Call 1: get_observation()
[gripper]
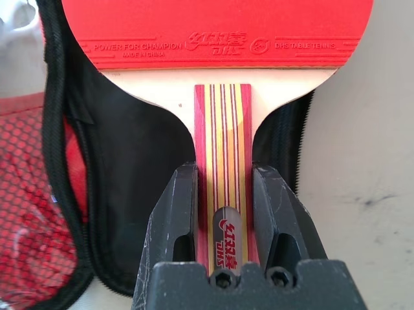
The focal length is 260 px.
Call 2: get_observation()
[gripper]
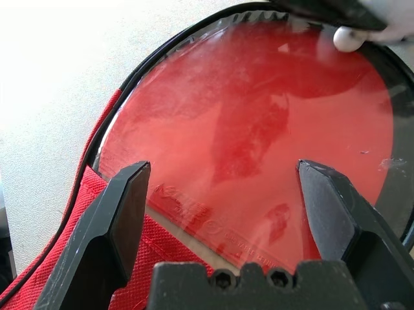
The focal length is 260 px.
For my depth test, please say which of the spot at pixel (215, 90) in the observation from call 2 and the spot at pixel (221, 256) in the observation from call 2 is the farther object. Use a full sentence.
Given the spot at pixel (215, 90) in the observation from call 2 and the spot at pixel (221, 256) in the observation from call 2, the farther one from the lens is the spot at pixel (215, 90) in the observation from call 2.
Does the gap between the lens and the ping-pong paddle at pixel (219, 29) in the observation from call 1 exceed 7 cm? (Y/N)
Y
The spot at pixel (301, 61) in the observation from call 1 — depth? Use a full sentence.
From where the picture was taken, the spot at pixel (301, 61) in the observation from call 1 is about 11.0 cm away.
